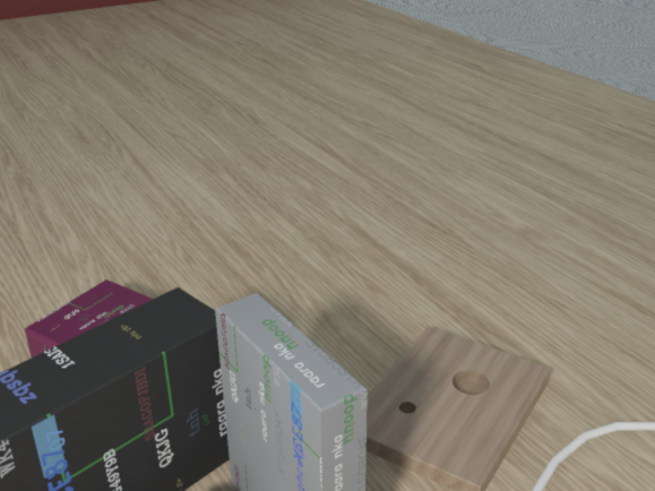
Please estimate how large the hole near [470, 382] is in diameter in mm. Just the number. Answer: 20
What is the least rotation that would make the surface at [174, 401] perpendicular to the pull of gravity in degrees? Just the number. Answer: 90
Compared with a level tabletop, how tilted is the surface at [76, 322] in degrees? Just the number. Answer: 0
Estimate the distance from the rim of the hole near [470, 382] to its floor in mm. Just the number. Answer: 7
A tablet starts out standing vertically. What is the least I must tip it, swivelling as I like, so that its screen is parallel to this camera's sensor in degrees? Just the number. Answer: 30
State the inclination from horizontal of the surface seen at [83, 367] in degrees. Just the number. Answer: 0
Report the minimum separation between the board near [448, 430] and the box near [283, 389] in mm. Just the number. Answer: 39
